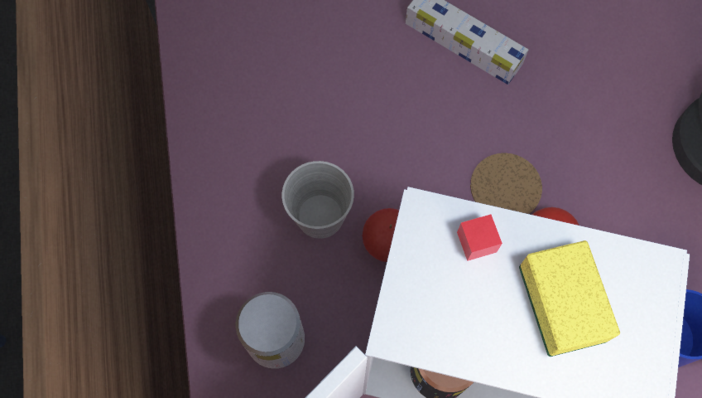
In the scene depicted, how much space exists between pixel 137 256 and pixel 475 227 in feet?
2.027

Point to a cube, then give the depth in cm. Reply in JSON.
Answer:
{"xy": [479, 237], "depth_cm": 71.7}

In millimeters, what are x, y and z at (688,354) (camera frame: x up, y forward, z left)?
(-195, 1011, -424)

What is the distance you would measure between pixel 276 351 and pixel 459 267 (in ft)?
0.898

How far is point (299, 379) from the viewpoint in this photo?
1.004m

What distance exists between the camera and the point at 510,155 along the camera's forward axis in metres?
1.103

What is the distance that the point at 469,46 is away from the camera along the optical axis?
44.11 inches

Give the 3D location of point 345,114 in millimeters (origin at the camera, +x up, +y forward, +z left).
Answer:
(119, 1128, 8)

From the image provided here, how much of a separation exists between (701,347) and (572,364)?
362 millimetres

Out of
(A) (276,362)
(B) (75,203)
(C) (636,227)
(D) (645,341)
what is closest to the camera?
(D) (645,341)

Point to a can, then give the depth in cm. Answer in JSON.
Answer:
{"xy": [271, 329], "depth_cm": 91.5}

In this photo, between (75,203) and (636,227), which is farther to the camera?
(636,227)

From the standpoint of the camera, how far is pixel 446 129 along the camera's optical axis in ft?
3.675

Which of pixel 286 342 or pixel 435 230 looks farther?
pixel 286 342

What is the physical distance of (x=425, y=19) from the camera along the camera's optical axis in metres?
1.133

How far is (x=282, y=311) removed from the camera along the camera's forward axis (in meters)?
0.922

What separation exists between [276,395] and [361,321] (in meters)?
0.141

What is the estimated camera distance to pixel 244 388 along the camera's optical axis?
1.000 meters

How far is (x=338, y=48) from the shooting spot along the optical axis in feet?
3.818
